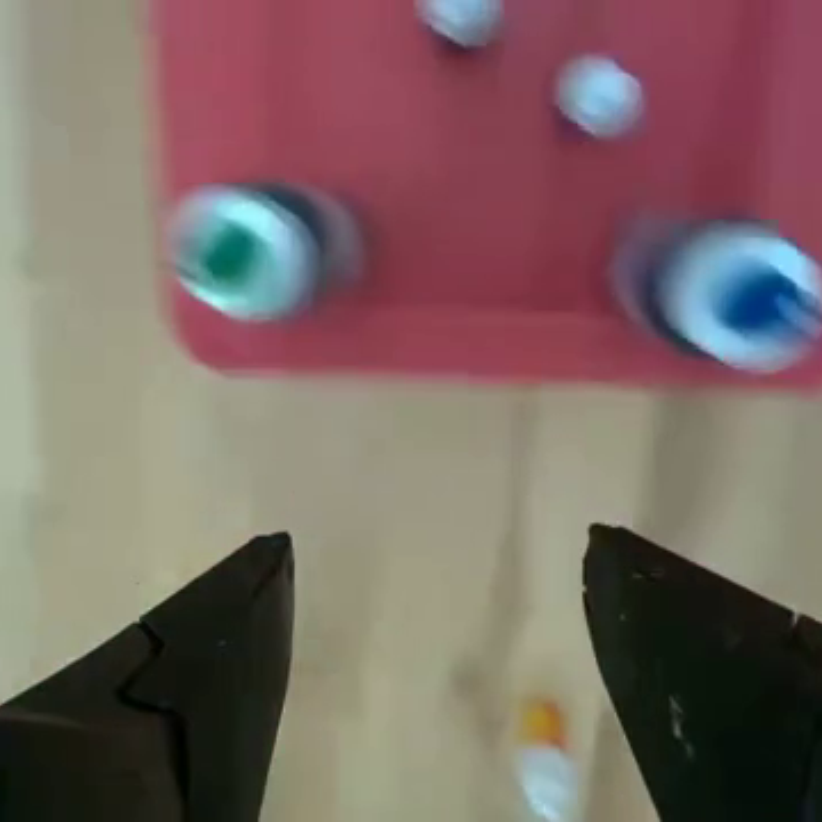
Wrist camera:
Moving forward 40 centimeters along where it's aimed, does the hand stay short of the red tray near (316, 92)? no
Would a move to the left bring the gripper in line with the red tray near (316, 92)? yes
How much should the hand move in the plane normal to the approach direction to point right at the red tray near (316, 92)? left 2.7 centimeters, up 7.4 centimeters
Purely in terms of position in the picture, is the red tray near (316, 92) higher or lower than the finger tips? higher
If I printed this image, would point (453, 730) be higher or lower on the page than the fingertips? lower
